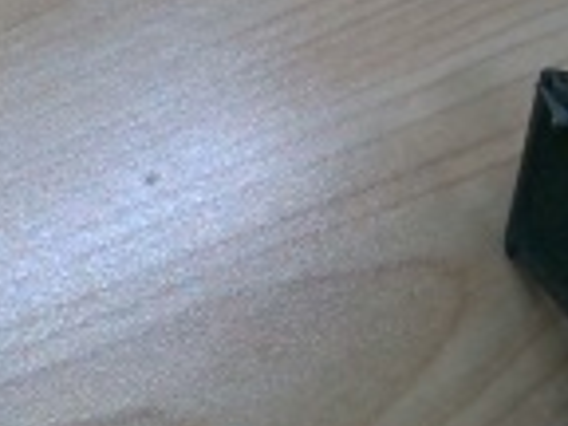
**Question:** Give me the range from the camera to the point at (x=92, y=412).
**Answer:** 99 mm

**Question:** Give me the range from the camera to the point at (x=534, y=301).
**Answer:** 115 mm

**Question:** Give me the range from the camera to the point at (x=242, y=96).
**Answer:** 117 mm

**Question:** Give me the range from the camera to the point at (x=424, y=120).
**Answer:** 121 mm

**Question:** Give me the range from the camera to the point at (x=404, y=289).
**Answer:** 112 mm

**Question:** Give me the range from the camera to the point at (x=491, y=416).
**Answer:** 109 mm

